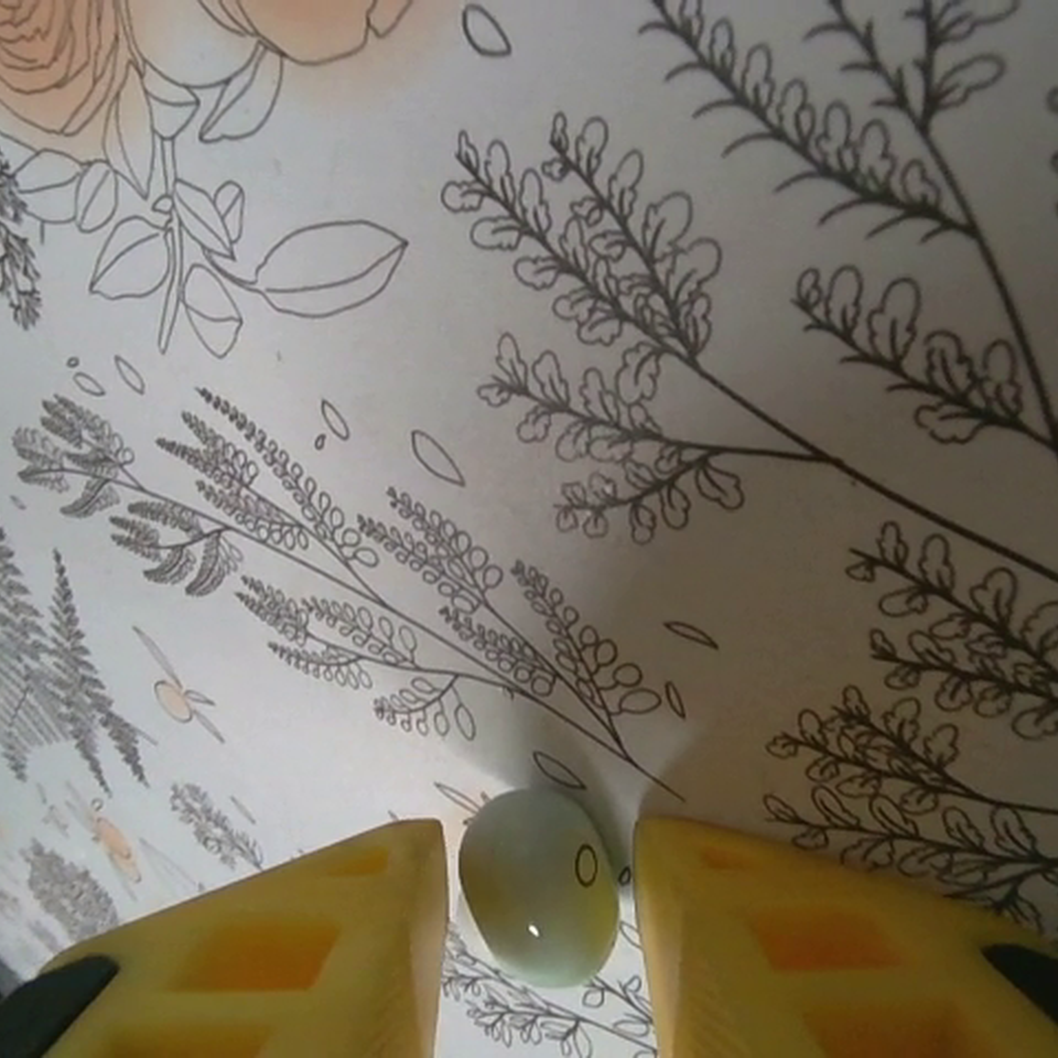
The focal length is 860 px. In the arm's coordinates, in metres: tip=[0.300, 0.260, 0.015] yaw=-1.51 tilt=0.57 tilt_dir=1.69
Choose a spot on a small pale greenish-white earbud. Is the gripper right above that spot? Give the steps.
Small pale greenish-white earbud: at (536, 887)
Going straight down, the gripper lands at: (546, 856)
Error right in the picture ≈ 0.002 m
Error up in the picture ≈ 0.000 m
Picture right, in the arm's axes = (cos(yaw), sin(yaw)) = (cos(-1.51), sin(-1.51)) = (0.061, -0.998)
Picture up, in the arm's axes = (-sin(yaw), cos(yaw)) = (0.998, 0.061)
Move = error right * picture right + error up * picture up = 0.002 * (0.061, -0.998) + 0.000 * (0.998, 0.061) = (0.000, -0.002) m
Target = tip + move = (0.300, 0.260) + (0.000, -0.002) = (0.300, 0.258) m
Distance to move = sqrt(0.000^2 + (-0.002)^2) = 0.002 m
Lined up (within 0.02 m)? 0.002 < 0.02, so yes
